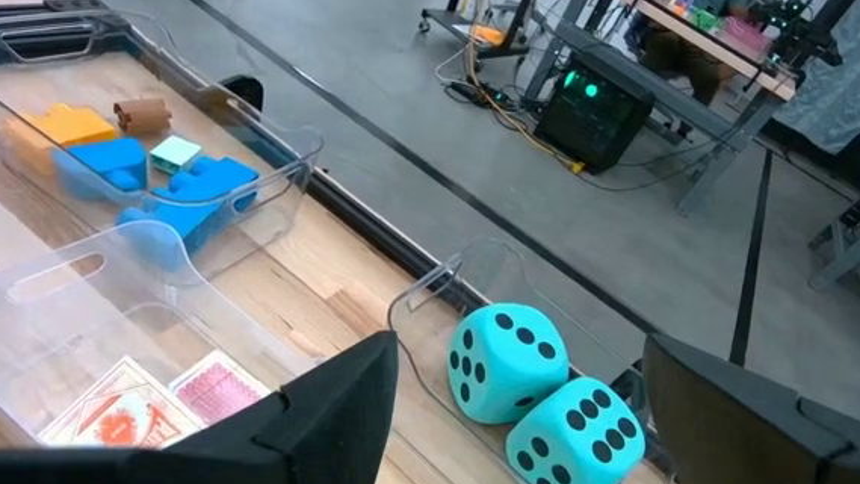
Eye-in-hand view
Still short of the dice at [508, 365] after the jaws advance 20in straight ahead? Answer yes or no.
Answer:
no
